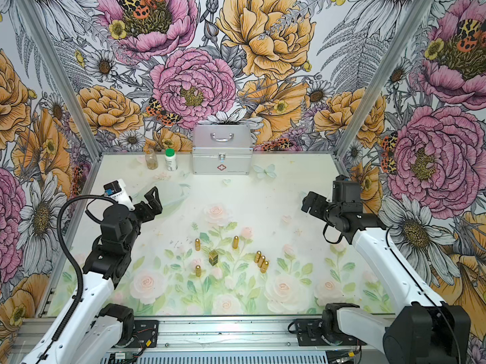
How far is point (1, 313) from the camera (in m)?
0.69
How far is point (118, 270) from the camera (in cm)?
56.0
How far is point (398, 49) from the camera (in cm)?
87.6
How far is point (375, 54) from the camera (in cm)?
91.8
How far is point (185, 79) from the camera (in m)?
0.99
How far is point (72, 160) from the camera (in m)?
1.07
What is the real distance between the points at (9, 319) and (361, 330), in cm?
91.8
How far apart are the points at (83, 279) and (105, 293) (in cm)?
5.4
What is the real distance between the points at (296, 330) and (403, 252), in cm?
47.4
